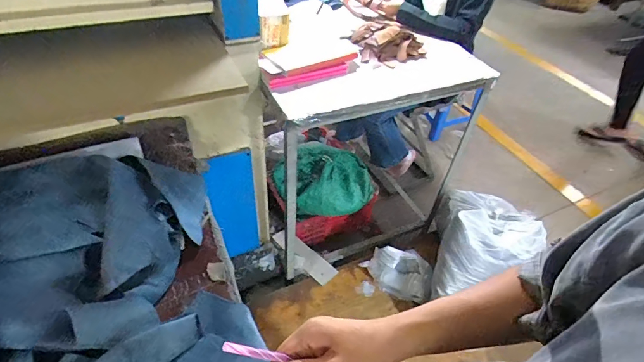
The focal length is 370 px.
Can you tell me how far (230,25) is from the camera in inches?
37.56

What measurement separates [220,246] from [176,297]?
0.465 feet

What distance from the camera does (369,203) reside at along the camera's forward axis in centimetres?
174.2

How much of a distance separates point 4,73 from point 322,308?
117.9cm

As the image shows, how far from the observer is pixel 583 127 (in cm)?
243.2

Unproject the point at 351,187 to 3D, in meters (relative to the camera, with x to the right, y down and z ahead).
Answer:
(0.133, 0.031, 1.662)

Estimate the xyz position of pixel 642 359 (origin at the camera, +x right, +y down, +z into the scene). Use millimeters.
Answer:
(173, 97, 203)

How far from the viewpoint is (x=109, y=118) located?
95.4 cm

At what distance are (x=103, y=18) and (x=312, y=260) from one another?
1106mm

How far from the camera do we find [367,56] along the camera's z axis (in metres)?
1.189

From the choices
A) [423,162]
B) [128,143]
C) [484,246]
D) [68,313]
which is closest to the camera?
[68,313]

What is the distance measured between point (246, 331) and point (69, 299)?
1.112 feet

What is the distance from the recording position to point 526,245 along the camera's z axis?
1.113m

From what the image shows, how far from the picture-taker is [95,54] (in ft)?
2.953

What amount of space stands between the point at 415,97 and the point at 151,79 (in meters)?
0.712

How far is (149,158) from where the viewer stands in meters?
1.001

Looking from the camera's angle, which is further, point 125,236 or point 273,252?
point 273,252

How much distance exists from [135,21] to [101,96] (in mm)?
207

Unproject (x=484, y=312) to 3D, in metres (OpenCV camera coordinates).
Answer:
(0.167, 0.136, 0.385)

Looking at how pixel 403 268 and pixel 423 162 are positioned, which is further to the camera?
pixel 423 162

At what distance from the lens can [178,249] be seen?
33.46 inches

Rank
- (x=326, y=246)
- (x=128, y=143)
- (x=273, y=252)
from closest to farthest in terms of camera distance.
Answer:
(x=128, y=143)
(x=273, y=252)
(x=326, y=246)

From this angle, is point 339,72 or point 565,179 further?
point 565,179
